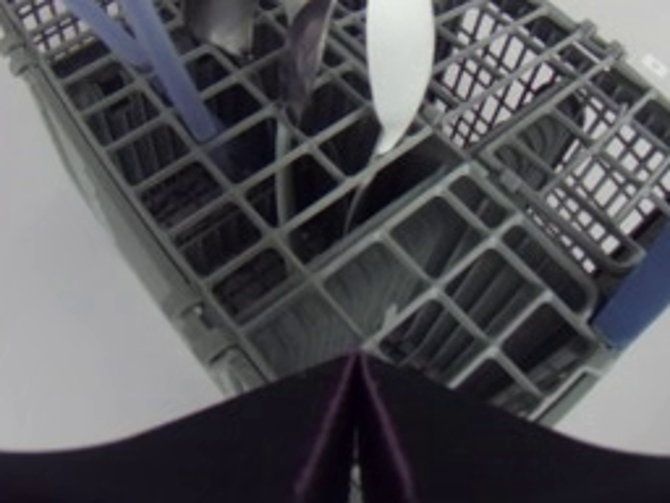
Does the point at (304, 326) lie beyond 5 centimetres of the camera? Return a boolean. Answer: true
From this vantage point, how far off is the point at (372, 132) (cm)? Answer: approximately 14.1 centimetres
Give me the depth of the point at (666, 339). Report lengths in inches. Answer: approximately 10.0 inches
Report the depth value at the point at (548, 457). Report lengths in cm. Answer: approximately 5.5 centimetres
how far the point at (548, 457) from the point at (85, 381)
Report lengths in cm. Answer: approximately 21.4 centimetres
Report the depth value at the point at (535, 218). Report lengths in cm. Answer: approximately 13.5 centimetres
